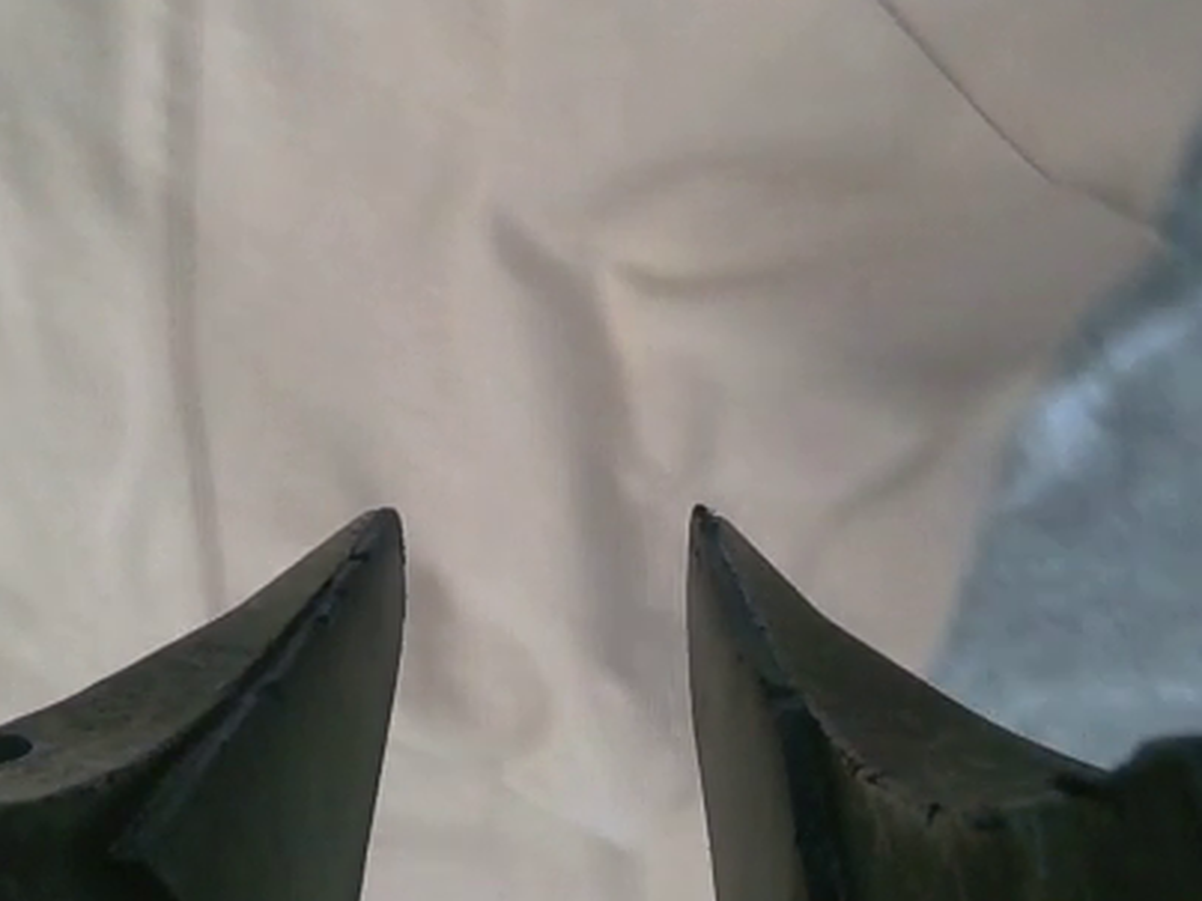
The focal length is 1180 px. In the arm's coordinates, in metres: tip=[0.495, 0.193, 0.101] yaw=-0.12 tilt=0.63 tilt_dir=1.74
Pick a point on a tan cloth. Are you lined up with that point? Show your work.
Tan cloth: at (553, 117)
Where the gripper would land if lowered straight down: (649, 371)
Gap right in the picture ≈ -0.019 m
Gap up in the picture ≈ 0.048 m
Picture right, in the arm's axes = (cos(yaw), sin(yaw)) = (cos(-0.12), sin(-0.12)) = (0.993, -0.120)
Picture up, in the arm's axes = (-sin(yaw), cos(yaw)) = (0.120, 0.993)
Move = gap right × picture right + gap up × picture up = -0.019 × (0.993, -0.120) + 0.048 × (0.120, 0.993) = (-0.013, 0.050) m
Goal = tip + move = (0.495, 0.193) + (-0.013, 0.050) = (0.482, 0.243) m
Distance to move = √((-0.013)² + 0.050²) = 0.052 m
Lined up (within 0.02 m)? 0.052 ≥ 0.02, so no
